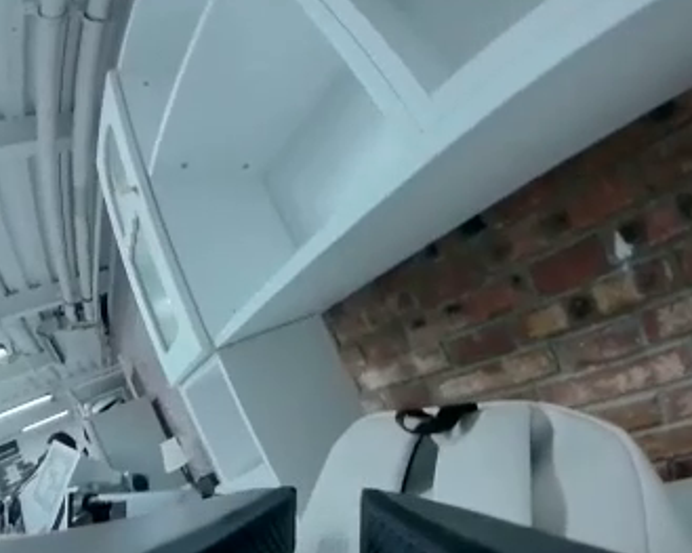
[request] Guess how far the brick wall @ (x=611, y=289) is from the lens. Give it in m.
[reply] Close to 0.355 meters.
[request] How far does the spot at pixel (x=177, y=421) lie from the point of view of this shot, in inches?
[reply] The spot at pixel (x=177, y=421) sits about 77.6 inches away.
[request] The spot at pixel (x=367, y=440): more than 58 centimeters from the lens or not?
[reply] No
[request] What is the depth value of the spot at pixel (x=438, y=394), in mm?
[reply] It's roughly 554 millimeters from the lens.
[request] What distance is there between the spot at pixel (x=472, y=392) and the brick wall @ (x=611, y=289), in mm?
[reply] It comes to 275 millimeters.
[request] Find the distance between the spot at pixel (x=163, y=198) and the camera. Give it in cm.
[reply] Close to 50.1 centimeters.
